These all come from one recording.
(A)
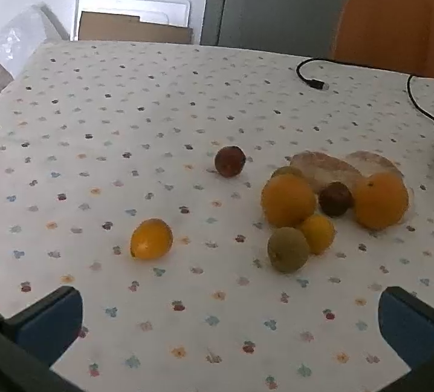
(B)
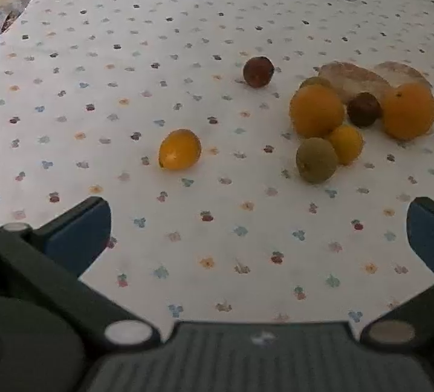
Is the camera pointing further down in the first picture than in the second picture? no
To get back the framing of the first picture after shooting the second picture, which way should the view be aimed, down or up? up
